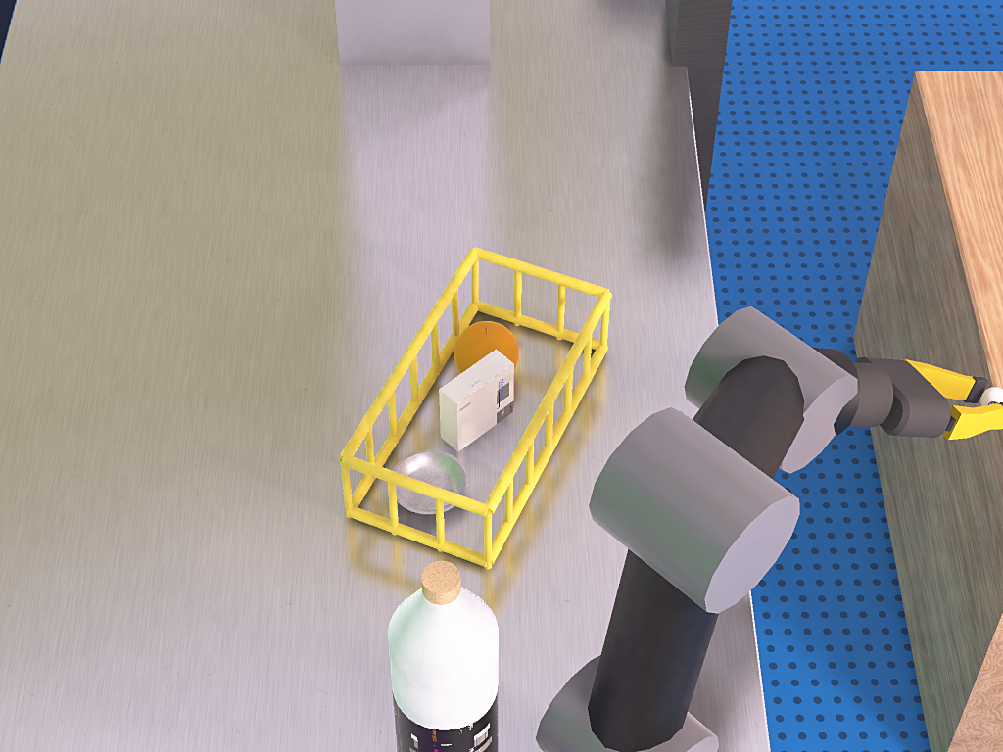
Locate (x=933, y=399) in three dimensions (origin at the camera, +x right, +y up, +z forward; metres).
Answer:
(0.401, -0.021, 1.657)

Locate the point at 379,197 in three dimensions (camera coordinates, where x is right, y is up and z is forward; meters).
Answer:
(-0.142, 0.208, 2.081)

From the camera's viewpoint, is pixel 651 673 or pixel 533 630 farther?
pixel 533 630

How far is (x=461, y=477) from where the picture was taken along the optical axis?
180.0 cm

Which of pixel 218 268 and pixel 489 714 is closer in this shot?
pixel 489 714

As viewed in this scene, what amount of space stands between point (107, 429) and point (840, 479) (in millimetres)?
1380

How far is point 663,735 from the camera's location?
1.448 m

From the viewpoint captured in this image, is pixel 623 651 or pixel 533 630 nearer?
pixel 623 651

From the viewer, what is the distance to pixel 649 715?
1.422 m

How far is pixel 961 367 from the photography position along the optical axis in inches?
92.78

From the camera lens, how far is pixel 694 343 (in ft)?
6.350

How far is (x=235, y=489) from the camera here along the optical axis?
180.6cm

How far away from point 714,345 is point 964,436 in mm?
279

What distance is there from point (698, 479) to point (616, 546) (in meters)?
0.500

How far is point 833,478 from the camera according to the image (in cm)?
285.2

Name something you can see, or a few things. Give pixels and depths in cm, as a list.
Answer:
- bowl (434, 473): 181.4 cm

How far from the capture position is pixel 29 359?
6.287ft

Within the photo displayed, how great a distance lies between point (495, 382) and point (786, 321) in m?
1.360
